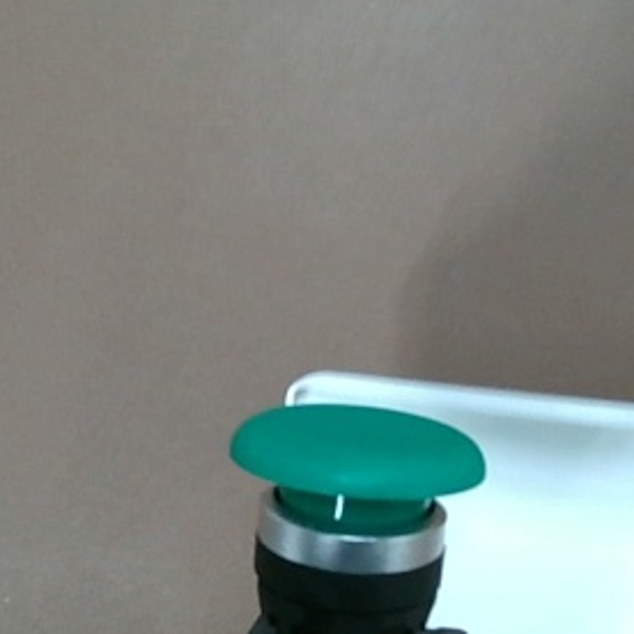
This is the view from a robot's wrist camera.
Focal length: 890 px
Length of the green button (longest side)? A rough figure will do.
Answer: 0.04 m
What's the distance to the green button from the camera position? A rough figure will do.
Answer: 0.13 m
